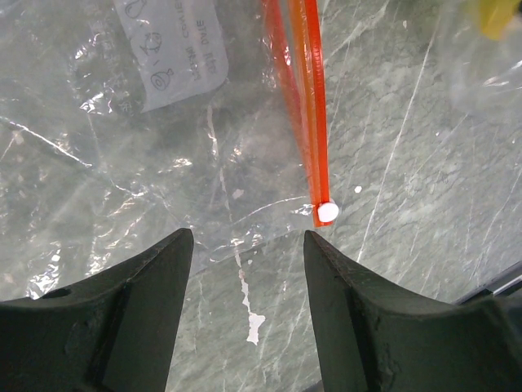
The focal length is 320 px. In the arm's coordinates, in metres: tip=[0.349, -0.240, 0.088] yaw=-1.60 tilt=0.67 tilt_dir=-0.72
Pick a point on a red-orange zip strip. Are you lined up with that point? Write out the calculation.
Red-orange zip strip: at (312, 98)
Going straight down, the gripper lands at: (210, 188)
Error right in the image ≈ 0.056 m
Error up in the image ≈ 0.058 m
Image right, in the arm's axes = (cos(yaw), sin(yaw)) = (cos(-1.60), sin(-1.60)) = (-0.029, -1.000)
Image up, in the arm's axes = (-sin(yaw), cos(yaw)) = (1.000, -0.029)
Move = error right * image right + error up * image up = 0.056 * (-0.029, -1.000) + 0.058 * (1.000, -0.029) = (0.056, -0.058) m
Target = tip + move = (0.349, -0.240) + (0.056, -0.058) = (0.405, -0.298) m
Length of the move = sqrt(0.056^2 + (-0.058)^2) = 0.081 m
Lined up (within 0.02 m)? 0.081 >= 0.02, so no
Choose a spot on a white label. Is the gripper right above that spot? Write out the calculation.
White label: at (173, 34)
Going straight down, the gripper lands at: (210, 188)
Error right in the image ≈ -0.017 m
Error up in the image ≈ 0.093 m
Image right, in the arm's axes = (cos(yaw), sin(yaw)) = (cos(-1.60), sin(-1.60)) = (-0.029, -1.000)
Image up, in the arm's axes = (-sin(yaw), cos(yaw)) = (1.000, -0.029)
Move = error right * image right + error up * image up = -0.017 * (-0.029, -1.000) + 0.093 * (1.000, -0.029) = (0.093, 0.014) m
Target = tip + move = (0.349, -0.240) + (0.093, 0.014) = (0.442, -0.226) m
Length of the move = sqrt(0.093^2 + 0.014^2) = 0.094 m
Lined up (within 0.02 m)? 0.094 >= 0.02, so no
